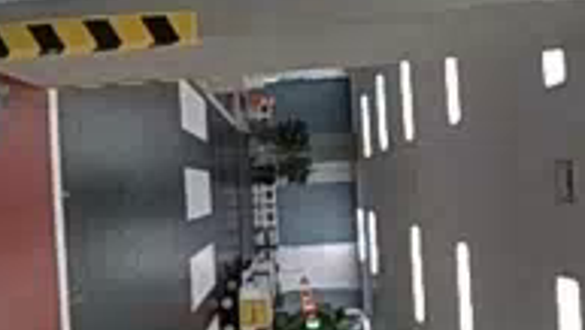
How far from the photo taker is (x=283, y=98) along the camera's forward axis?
457.54 inches

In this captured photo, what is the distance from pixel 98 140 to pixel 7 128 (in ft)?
4.058

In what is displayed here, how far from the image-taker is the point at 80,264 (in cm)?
327.8

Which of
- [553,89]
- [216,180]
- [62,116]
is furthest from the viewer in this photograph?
[216,180]

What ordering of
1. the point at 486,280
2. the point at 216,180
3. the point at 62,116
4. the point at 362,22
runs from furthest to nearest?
the point at 216,180
the point at 486,280
the point at 62,116
the point at 362,22

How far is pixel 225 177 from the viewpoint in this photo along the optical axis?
1058.1 centimetres

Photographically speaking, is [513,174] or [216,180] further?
[216,180]

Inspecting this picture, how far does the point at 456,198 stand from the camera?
6.653 metres

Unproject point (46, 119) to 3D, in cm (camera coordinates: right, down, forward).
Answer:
(-112.1, -20.7, 291.7)

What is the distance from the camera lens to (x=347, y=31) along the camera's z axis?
2181mm

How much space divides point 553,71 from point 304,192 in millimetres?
7698

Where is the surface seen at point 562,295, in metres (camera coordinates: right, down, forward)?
(1.611, 0.787, 4.055)

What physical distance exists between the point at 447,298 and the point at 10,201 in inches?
221.85

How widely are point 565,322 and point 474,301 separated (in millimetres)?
2134

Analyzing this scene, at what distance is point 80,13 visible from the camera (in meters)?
2.052

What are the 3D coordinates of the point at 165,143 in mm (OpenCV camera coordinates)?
(-1145, -187, 5806)

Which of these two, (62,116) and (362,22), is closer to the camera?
(362,22)

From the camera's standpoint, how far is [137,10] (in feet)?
6.789

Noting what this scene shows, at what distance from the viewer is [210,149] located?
9.202 m

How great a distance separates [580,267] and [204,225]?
4.966 m

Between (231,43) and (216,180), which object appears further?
(216,180)

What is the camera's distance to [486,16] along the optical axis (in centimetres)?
218.5

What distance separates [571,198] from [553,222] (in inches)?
13.62
